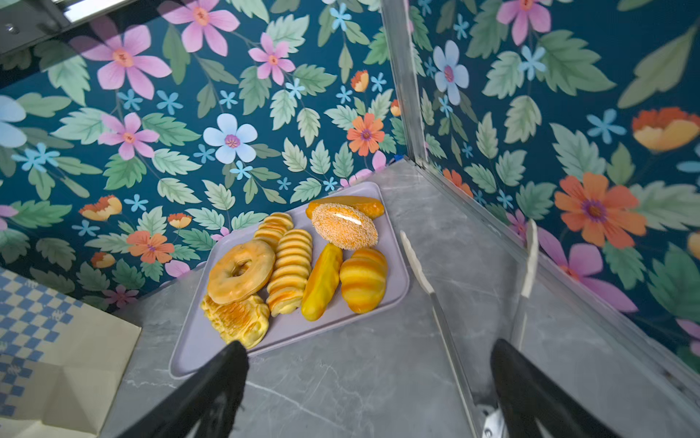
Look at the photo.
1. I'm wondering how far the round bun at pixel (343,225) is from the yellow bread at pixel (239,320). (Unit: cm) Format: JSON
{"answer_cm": 19.2}
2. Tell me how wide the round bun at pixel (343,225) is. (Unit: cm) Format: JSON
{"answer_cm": 6.2}
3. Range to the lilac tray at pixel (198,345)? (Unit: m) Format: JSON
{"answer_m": 0.387}
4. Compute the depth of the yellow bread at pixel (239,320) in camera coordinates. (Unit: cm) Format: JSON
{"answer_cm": 34.3}
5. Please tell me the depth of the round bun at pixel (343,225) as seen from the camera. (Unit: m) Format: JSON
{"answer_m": 0.374}
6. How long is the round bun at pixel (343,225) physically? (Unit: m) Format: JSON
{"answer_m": 0.111}
